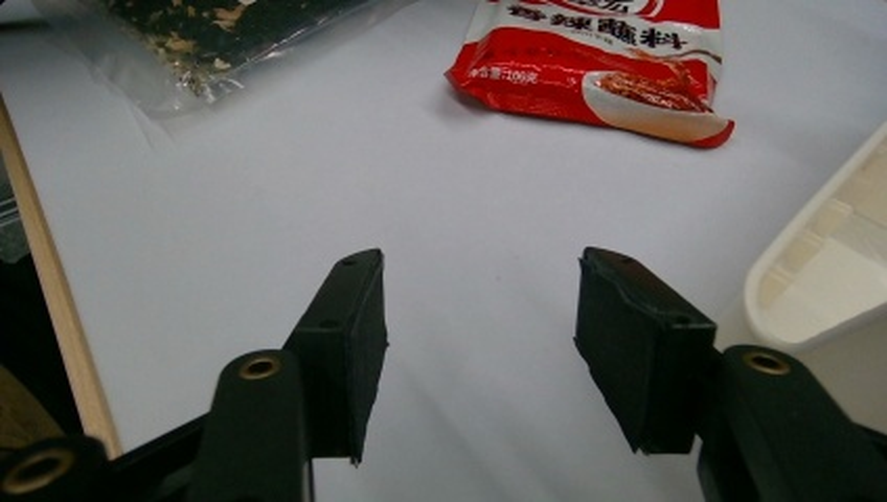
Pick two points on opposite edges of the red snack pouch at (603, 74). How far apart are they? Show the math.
Real size ≈ 15.3 cm
Endpoints: (448, 74), (718, 74)
Apparent size = 718 - 448 = 270 px
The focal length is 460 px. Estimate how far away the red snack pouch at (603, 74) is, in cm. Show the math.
Distance = focal length · real size / apparent size = 460 · 15.3 / 270 = 26.1 cm
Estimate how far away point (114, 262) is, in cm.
19.1
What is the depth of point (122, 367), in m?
0.164
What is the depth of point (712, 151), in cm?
22.7
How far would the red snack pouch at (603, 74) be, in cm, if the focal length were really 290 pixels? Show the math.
Distance = focal length · real size / apparent size = 290 · 15.3 / 270 = 16.4 cm
